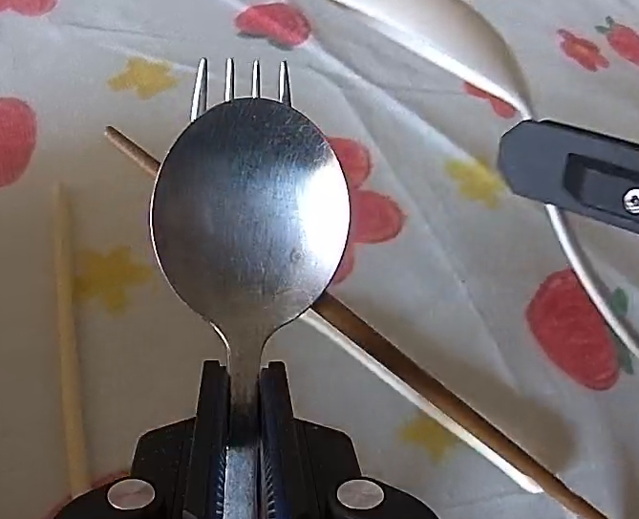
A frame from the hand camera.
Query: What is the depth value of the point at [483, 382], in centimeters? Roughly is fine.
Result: It's roughly 19 cm from the lens.
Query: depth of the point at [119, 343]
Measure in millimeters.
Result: It's roughly 168 mm from the lens.
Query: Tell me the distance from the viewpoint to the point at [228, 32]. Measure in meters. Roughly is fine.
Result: That's 0.25 m.
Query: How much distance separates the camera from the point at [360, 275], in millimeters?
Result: 199 mm, roughly.
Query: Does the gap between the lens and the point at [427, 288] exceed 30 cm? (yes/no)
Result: no
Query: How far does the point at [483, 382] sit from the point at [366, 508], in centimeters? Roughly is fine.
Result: Roughly 12 cm.
